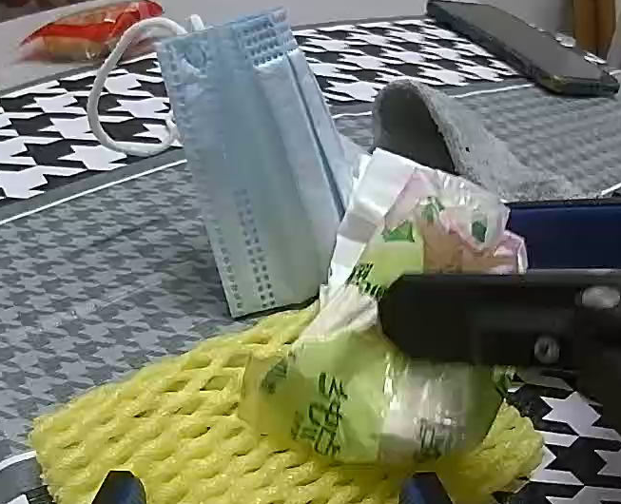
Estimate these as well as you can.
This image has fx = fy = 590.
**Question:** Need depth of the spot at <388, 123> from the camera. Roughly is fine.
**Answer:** 21 centimetres

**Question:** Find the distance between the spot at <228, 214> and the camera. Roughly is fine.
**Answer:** 16 centimetres

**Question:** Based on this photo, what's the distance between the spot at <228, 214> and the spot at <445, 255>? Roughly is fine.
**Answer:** 6 centimetres

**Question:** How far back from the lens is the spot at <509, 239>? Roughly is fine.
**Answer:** 13 centimetres

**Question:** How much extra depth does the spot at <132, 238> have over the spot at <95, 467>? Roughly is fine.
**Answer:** 9 centimetres

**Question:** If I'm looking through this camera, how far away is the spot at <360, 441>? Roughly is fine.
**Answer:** 12 centimetres

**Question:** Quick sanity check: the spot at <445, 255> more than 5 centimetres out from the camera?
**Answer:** yes

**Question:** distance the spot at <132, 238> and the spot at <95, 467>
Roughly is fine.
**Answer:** 10 centimetres

